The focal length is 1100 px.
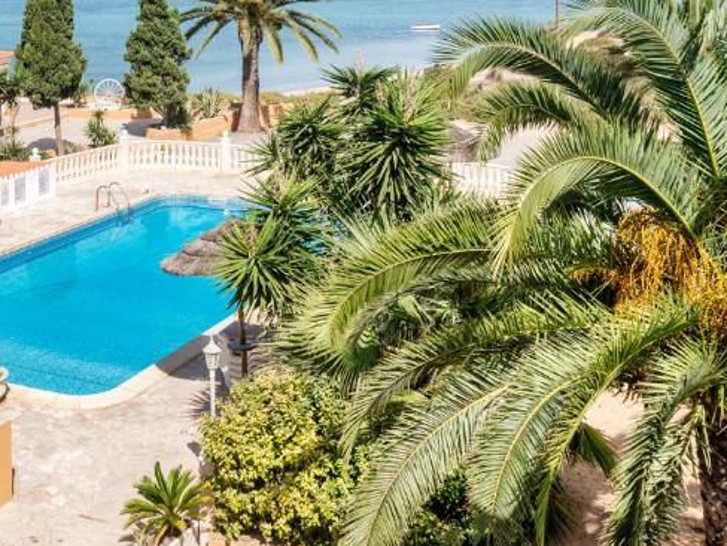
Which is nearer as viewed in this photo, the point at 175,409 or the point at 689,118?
the point at 689,118

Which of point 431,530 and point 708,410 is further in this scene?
point 431,530

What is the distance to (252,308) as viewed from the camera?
1332 cm

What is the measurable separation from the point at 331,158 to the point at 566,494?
4.81 m

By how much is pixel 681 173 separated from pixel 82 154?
2457 centimetres

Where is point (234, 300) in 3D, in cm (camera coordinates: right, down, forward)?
(-161, 34, 1364)

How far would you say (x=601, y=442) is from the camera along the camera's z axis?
34.6 feet

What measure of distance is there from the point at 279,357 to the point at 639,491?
20.1 feet

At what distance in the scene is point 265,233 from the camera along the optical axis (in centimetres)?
1318

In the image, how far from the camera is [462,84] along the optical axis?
8240 millimetres

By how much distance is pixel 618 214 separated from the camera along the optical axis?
861 centimetres

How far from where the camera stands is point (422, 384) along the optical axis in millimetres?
9762

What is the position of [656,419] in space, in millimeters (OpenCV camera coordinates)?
(1737, 876, 6853)

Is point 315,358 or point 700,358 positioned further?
point 315,358

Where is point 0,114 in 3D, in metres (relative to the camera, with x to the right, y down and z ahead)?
(-12.09, -5.29, 35.70)

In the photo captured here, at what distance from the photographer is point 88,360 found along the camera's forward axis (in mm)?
18677

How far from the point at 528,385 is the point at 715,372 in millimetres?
1140

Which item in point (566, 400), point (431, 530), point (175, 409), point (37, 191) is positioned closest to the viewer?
point (566, 400)

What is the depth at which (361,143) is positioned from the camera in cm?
1269

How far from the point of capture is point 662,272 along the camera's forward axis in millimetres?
7661

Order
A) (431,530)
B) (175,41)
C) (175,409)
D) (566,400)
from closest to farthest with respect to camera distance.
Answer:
(566,400), (431,530), (175,409), (175,41)

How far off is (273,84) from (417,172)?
57.1 meters

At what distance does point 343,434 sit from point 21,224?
686 inches
